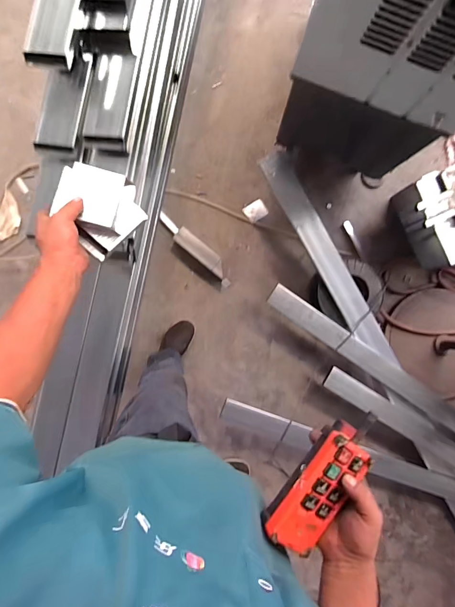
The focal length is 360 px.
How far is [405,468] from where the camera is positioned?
1417 mm

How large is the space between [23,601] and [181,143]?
4.814 ft

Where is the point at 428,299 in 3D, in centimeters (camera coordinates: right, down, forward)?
(77.0, -1.6, 136.0)

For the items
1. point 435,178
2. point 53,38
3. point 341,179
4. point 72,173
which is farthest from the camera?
point 341,179

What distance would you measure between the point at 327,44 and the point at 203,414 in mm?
1223

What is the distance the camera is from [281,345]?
1.42 metres

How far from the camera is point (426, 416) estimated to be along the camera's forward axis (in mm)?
1397

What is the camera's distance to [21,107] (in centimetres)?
144.8

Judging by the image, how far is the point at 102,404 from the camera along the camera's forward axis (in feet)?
3.13

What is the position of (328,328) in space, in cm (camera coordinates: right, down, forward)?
(36.9, 9.2, 129.7)

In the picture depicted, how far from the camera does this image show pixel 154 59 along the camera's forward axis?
813mm

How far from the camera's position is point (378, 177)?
4.857ft

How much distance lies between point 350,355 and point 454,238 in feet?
1.78

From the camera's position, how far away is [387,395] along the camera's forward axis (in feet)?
4.52

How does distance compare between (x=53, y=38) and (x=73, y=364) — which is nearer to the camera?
(x=53, y=38)

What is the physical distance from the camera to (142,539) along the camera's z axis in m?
0.25

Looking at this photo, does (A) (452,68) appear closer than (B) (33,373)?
No

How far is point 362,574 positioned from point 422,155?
1.46m

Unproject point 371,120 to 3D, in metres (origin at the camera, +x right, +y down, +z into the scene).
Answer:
(0.559, -0.713, 1.382)

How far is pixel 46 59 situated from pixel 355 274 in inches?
49.08

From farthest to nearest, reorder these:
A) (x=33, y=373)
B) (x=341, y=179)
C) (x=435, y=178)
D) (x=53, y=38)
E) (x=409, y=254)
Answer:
(x=341, y=179) > (x=409, y=254) > (x=435, y=178) > (x=53, y=38) > (x=33, y=373)

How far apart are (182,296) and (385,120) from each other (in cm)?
104.0

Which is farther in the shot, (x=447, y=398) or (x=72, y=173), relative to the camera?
(x=447, y=398)
